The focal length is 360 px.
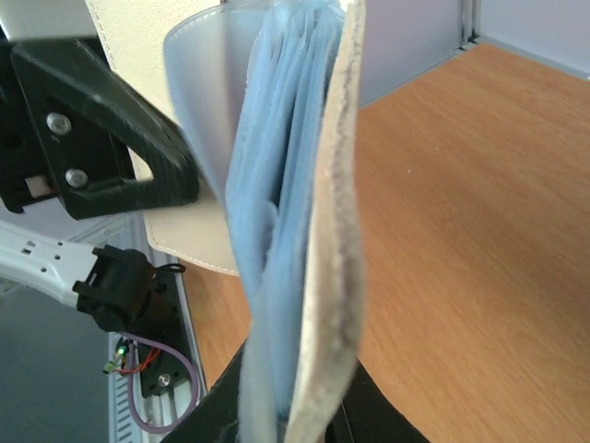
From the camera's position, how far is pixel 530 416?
1.068 ft

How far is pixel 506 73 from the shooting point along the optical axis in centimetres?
62.8

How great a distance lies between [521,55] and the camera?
64.6 centimetres

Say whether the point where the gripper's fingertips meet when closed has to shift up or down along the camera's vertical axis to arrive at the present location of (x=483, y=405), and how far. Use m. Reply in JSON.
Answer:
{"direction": "down", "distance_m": 0.144}

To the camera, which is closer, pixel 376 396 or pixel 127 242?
pixel 376 396

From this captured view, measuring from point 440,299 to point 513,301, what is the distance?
0.07 metres

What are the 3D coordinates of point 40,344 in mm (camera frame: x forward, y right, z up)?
(581, -409, -204)

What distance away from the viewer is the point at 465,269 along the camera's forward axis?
432 mm

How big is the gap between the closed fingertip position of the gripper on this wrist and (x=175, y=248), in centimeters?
7.7

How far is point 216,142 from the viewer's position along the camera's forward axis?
0.10 meters

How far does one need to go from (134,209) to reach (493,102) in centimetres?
63.6

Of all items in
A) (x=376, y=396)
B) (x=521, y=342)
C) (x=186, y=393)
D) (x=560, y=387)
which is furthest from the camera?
(x=186, y=393)

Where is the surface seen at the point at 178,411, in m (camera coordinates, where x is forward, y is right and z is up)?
(0.436, -0.138, -0.233)

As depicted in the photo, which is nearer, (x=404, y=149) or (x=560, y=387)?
(x=560, y=387)

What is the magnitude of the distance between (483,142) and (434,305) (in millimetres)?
282

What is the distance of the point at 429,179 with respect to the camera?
1.760ft

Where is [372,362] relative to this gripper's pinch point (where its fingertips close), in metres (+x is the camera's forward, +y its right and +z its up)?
(0.305, 0.089, -0.125)

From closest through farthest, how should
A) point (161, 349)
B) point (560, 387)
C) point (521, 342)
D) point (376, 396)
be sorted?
point (376, 396)
point (560, 387)
point (521, 342)
point (161, 349)

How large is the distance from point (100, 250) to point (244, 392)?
42.2 cm

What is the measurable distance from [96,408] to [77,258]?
8.53 inches

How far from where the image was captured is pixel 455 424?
0.34 metres

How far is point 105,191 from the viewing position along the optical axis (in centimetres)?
13.0

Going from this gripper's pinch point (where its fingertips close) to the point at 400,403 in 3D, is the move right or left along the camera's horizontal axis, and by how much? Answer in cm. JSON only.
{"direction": "right", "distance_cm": 10.9}

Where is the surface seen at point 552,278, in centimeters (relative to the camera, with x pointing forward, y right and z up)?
(39.4, 28.6, -6.5)

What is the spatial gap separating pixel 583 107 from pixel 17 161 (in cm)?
67.5

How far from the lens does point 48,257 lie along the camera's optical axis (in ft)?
1.29

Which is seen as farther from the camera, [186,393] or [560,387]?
[186,393]
